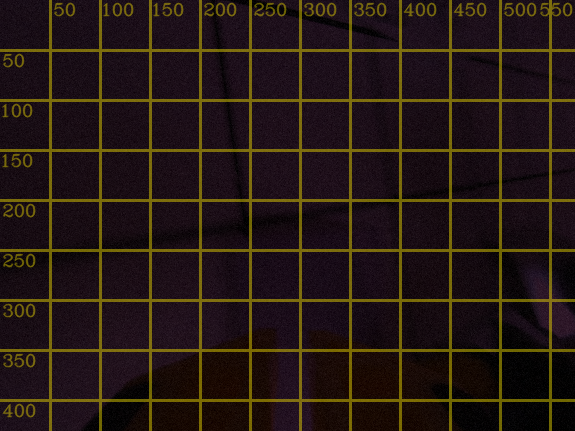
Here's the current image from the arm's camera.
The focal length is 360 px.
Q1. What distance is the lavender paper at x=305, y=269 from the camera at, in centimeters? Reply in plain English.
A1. Depth: 17.0 cm.

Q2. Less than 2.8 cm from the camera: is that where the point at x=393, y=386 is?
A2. no

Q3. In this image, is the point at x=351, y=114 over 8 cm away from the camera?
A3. yes

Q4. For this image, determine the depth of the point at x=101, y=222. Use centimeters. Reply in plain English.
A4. Depth: 12.1 cm.

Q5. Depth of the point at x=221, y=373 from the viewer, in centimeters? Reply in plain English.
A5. The depth is 7.1 cm.

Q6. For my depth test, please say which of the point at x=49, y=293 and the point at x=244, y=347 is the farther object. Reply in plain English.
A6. The farther one is the point at x=49, y=293.

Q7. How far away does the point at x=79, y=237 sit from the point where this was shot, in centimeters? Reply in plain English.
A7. Depth: 11.7 cm.

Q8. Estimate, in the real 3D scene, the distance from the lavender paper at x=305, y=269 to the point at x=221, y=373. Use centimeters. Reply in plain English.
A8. Estimated: 10.2 cm.

